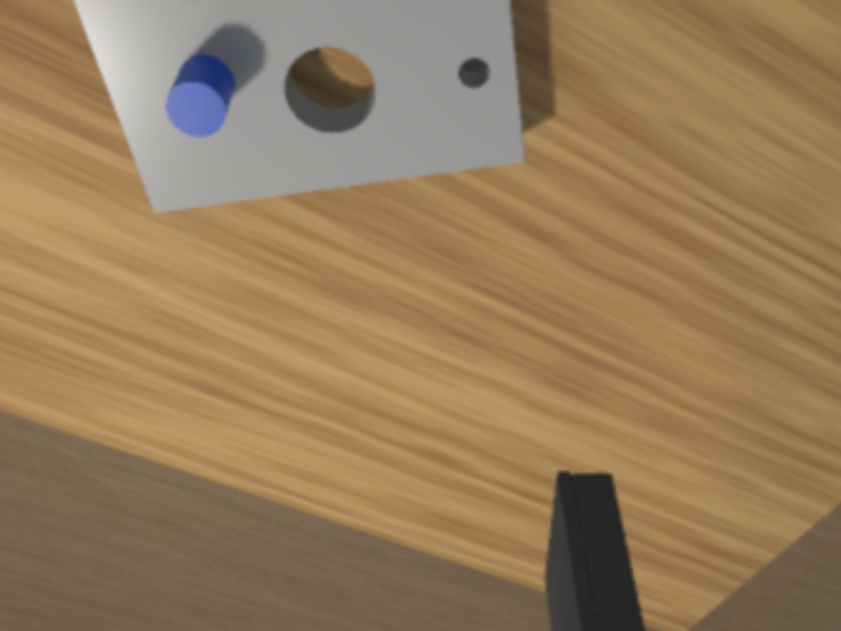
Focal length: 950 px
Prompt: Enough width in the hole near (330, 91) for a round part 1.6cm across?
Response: Yes

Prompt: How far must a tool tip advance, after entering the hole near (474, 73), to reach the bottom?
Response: ~1.5cm

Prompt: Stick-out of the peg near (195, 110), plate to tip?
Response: ~2.3cm

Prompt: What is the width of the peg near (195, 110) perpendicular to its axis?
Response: ~1.9cm

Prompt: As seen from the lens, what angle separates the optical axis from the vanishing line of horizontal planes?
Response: ~53°

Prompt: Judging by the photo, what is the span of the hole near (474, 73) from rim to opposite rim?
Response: ~1.1cm

